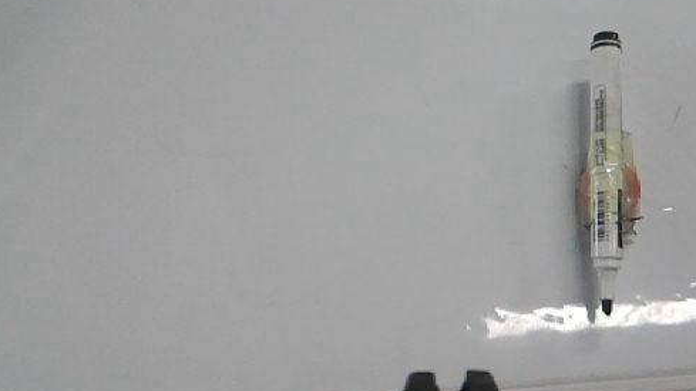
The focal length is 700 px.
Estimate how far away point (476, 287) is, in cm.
33.9
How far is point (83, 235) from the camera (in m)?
0.343
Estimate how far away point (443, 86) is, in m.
0.365
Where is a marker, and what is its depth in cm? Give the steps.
Pixel: (608, 144)
Edge pixels: (607, 31), (607, 314)
Size in pixels = 314 - 31 = 283 px
True size ≈ 13.7 cm
Depth = focal length · true size / size in pixels = 700 · 13.7 / 283 = 33.9 cm
